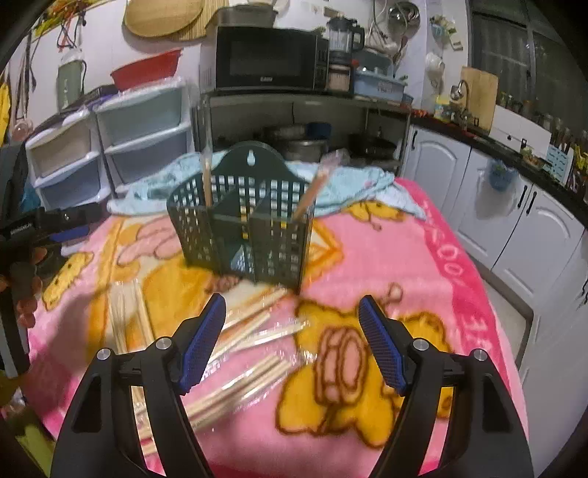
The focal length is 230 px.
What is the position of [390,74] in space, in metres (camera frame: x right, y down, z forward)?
(0.637, -1.076, 1.052)

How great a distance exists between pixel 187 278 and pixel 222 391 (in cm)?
16.8

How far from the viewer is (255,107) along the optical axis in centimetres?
101.5

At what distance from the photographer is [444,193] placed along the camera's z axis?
109.5cm

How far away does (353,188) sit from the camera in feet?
1.605

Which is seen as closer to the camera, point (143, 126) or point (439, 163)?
point (143, 126)

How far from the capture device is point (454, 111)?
3.624ft

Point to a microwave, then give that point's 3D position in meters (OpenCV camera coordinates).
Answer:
(268, 63), at (-0.082, -0.630, 0.613)

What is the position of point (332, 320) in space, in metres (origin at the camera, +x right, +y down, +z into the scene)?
(0.048, 0.093, 0.250)

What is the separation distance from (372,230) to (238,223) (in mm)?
258

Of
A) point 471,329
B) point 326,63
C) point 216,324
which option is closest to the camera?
point 216,324

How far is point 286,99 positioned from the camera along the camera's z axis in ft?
2.355

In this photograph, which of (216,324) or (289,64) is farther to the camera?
(289,64)

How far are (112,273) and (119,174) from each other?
22.59 inches

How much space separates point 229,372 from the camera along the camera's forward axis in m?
0.194

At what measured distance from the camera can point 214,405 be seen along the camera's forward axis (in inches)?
6.35

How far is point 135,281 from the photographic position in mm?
278

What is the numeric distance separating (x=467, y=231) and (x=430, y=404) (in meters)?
1.390
